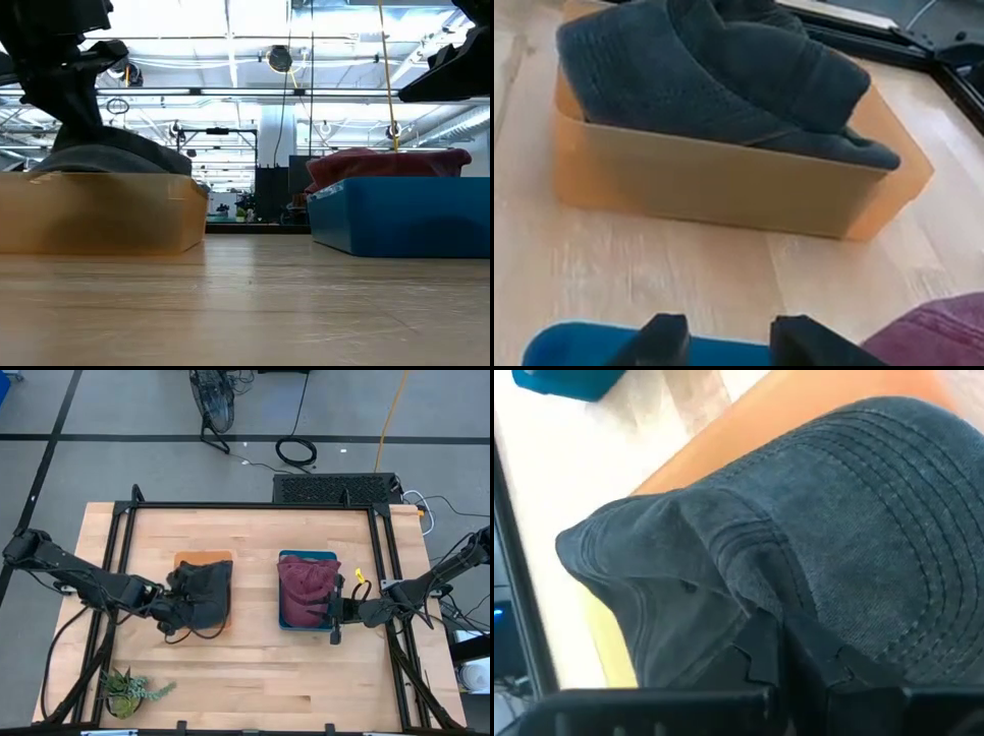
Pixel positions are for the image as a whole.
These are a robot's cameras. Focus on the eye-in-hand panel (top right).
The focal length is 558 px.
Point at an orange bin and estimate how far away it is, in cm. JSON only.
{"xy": [725, 179], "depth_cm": 35.3}
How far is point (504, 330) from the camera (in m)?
0.275
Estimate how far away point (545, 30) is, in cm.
52.9
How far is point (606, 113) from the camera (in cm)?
33.9
